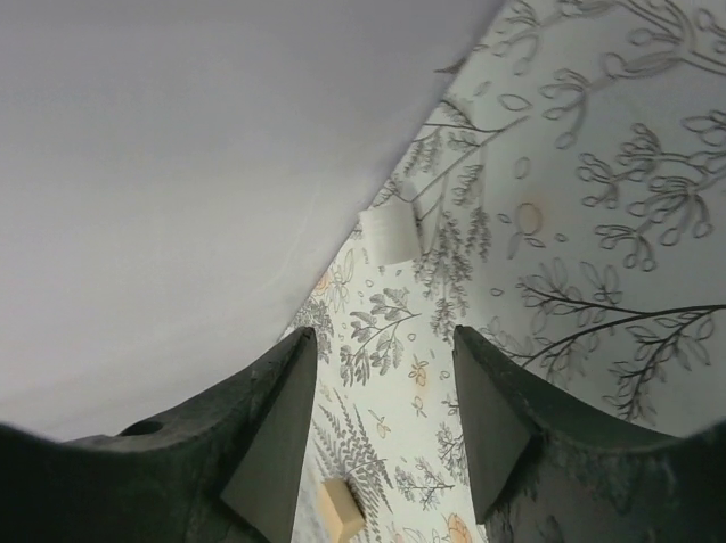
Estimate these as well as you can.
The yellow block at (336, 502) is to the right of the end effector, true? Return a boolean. false
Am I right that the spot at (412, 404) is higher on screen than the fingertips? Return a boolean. false
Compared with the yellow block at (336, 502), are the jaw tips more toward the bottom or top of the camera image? top
